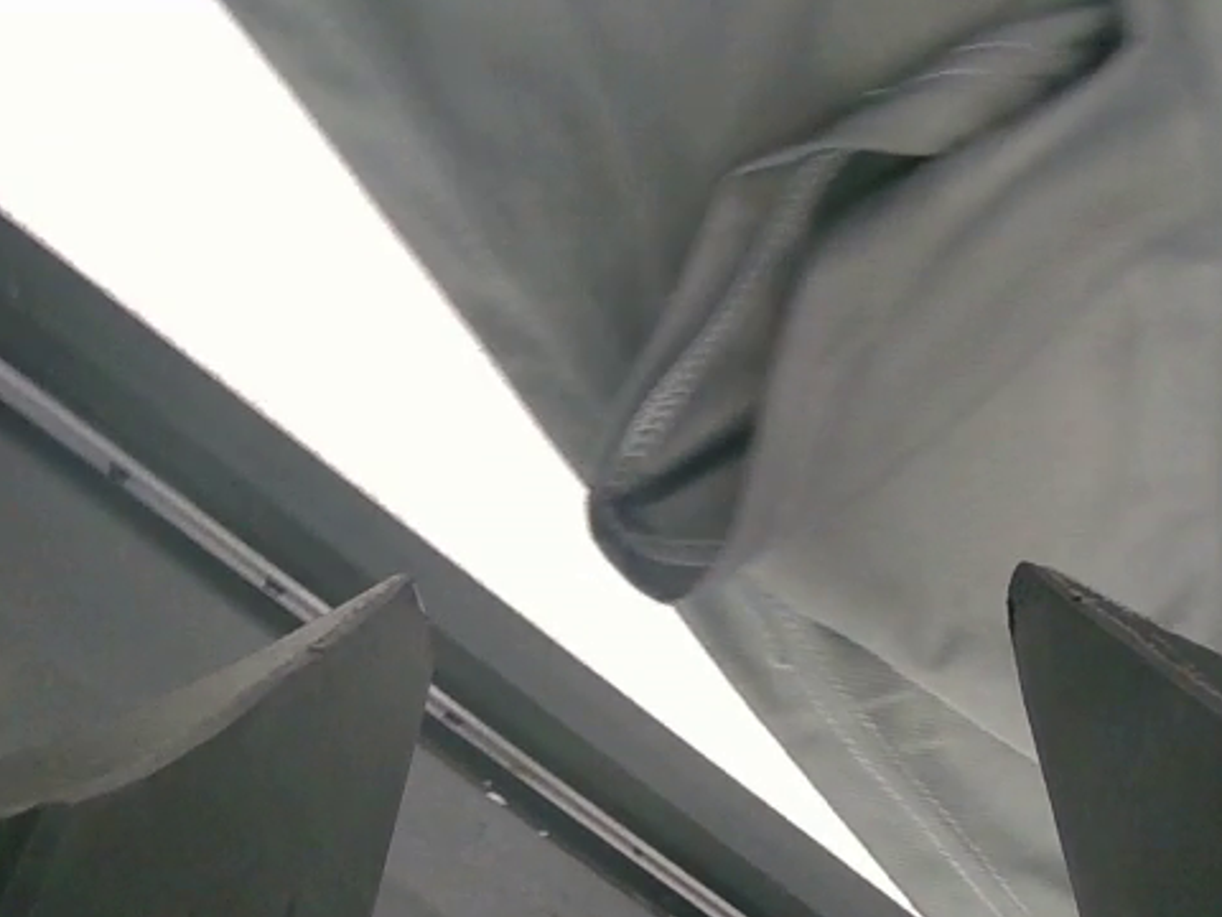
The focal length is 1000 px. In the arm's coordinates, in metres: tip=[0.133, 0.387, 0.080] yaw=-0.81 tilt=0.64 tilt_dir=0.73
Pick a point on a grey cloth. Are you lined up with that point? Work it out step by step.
Grey cloth: pixel (925, 220)
Going straight down, the gripper lands at: (718, 489)
Error right in the picture ≈ 0.043 m
Error up in the picture ≈ 0.054 m
Picture right, in the arm's axes = (cos(yaw), sin(yaw)) = (cos(-0.81), sin(-0.81)) = (0.689, -0.724)
Picture up, in the arm's axes = (-sin(yaw), cos(yaw)) = (0.724, 0.689)
Move = error right × picture right + error up × picture up = 0.043 × (0.689, -0.724) + 0.054 × (0.724, 0.689) = (0.069, 0.006) m
New position = tip + move = (0.133, 0.387) + (0.069, 0.006) = (0.202, 0.393) m
Distance to move = √(0.069² + 0.006²) = 0.069 m
Lined up (within 0.02 m)? 0.069 ≥ 0.02, so no
